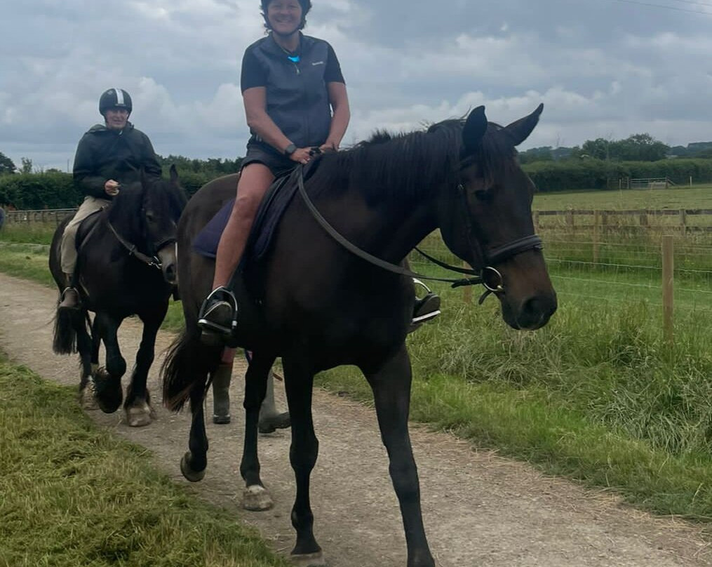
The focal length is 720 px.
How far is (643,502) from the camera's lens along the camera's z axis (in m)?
4.54

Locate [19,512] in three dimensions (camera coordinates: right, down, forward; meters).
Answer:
(-1.89, 1.29, 4.06)

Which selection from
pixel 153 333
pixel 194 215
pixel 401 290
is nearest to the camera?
pixel 401 290

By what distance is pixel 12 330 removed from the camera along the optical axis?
10922 millimetres

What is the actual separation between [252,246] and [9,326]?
8.72m

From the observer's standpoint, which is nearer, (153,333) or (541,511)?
(541,511)

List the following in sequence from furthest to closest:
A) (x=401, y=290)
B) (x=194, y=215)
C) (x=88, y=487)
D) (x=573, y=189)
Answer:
(x=573, y=189), (x=194, y=215), (x=88, y=487), (x=401, y=290)

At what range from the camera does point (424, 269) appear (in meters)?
15.2

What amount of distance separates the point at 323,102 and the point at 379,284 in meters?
1.43

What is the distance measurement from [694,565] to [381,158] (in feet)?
8.79

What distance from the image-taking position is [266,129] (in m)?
4.12

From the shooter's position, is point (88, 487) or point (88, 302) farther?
point (88, 302)

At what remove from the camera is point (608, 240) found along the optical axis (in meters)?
16.8

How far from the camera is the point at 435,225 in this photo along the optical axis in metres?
3.42

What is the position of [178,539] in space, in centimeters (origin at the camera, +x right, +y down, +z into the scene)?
(-93, 134, 379)

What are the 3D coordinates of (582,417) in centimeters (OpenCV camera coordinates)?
(199, 117, 632)

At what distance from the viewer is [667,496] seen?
4527 millimetres

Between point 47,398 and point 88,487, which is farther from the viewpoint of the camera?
point 47,398

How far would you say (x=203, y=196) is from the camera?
209 inches

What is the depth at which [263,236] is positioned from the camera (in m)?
3.92

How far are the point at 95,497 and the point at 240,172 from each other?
2.13m

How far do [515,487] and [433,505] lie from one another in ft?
2.11

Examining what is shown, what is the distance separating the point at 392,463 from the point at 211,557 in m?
1.02
